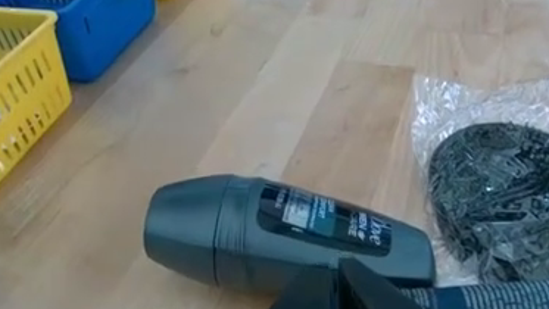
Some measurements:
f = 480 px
> What's the camera's distance to point x=281, y=202? Reply in plain English.
Looks like 180 millimetres.
> Measure how far point x=281, y=202 and point x=9, y=218 are from each other. Reply in plain English.
They're about 163 millimetres apart.
> Distance of point x=359, y=115 relative to point x=19, y=242? Reply in plain English.
I'd say 193 millimetres.
> How far are point x=183, y=284 and point x=356, y=103 from each other? Reply in plain English.
146 millimetres
> how far away is point x=359, y=115 from the camera in this shot
Reply in plain English.
About 276 millimetres from the camera.
> Can you see whether point x=168, y=81 or point x=19, y=242 is farther from the camera? Reply in plain English.
That's point x=168, y=81.
> Looking at this photo, what's the depth of point x=356, y=103? Reply in plain English.
Around 284 millimetres.
